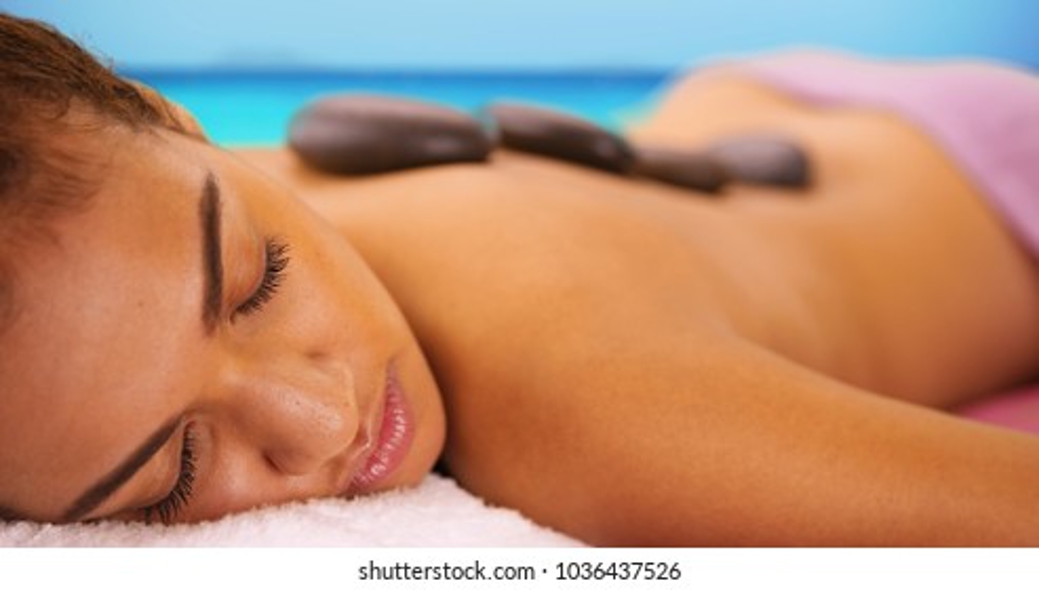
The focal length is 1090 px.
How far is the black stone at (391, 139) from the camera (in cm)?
69.6
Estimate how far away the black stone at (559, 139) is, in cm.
80.8
